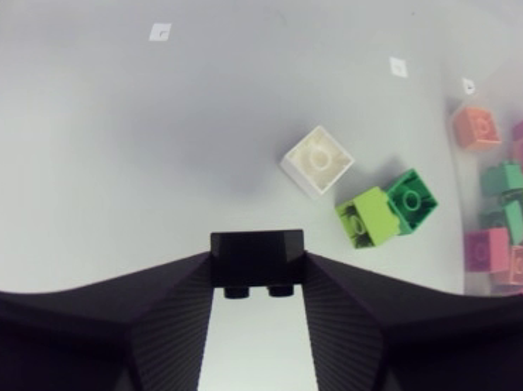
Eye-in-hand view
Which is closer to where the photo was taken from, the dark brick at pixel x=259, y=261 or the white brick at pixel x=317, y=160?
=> dark brick
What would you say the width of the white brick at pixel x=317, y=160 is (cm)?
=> 3.6
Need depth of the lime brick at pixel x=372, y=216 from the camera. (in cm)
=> 17.6
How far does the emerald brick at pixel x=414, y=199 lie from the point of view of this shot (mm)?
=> 196
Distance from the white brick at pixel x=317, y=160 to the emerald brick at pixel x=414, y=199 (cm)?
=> 7.2
